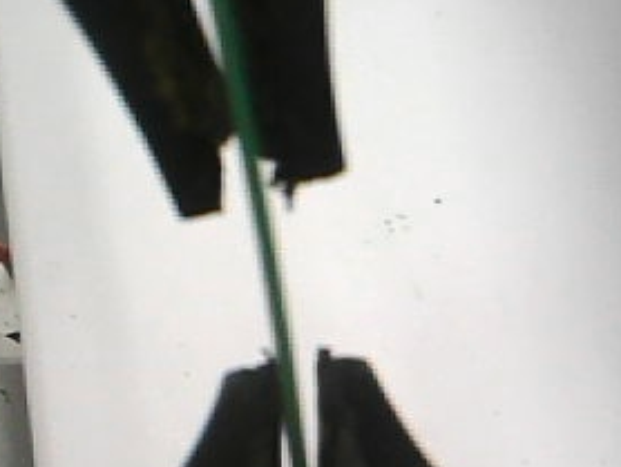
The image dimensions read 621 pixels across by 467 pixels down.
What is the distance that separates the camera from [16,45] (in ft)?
1.262

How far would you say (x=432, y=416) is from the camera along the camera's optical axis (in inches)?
12.61

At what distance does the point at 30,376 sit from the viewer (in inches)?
13.71

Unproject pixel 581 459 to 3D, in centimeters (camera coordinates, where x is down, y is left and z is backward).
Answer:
(6.1, -7.4, -31.0)

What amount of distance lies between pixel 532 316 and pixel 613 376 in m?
0.027

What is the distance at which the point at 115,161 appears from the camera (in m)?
0.364

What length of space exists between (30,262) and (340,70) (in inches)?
4.69

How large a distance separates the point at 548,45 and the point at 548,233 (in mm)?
62

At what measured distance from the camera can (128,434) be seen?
0.335 m

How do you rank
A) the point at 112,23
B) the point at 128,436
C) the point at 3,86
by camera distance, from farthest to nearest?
1. the point at 3,86
2. the point at 128,436
3. the point at 112,23

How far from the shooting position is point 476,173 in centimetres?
34.0

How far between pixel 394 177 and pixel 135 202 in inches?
3.35

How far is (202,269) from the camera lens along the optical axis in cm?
34.7

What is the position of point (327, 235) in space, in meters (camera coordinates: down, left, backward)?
(0.001, -0.005, -0.343)

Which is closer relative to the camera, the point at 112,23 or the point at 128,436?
the point at 112,23

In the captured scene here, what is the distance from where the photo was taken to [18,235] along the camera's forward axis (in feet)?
1.188

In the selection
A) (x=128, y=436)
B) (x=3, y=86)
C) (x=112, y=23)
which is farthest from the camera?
(x=3, y=86)

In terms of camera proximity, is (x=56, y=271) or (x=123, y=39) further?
(x=56, y=271)

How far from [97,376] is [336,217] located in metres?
0.089

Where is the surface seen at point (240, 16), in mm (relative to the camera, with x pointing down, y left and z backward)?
(-19, 6, -93)

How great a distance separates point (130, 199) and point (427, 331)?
0.348ft

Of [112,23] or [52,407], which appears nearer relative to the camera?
[112,23]

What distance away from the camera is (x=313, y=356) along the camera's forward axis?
13.08 inches
